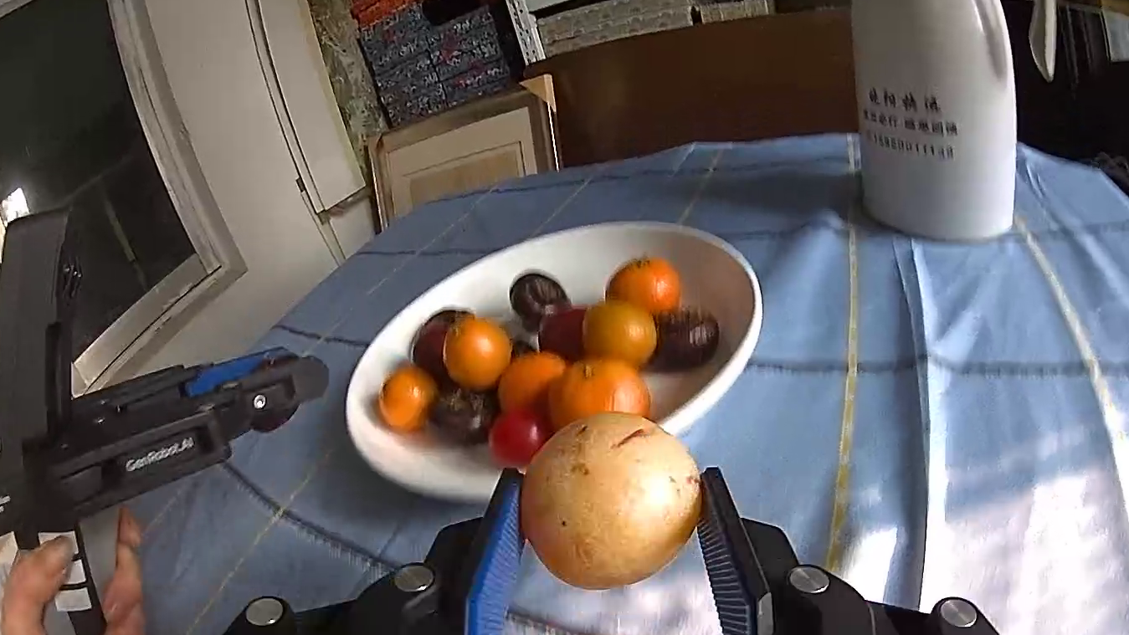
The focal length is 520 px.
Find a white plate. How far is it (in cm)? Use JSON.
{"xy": [719, 282], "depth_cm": 31.5}
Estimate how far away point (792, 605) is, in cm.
7.0
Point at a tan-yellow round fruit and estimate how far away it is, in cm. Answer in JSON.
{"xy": [612, 493], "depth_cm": 10.3}
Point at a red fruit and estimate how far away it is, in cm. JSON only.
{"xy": [519, 432], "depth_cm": 23.5}
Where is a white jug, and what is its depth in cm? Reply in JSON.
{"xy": [928, 21], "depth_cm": 25.1}
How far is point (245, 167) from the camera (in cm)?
108.8
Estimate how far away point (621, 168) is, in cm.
61.7
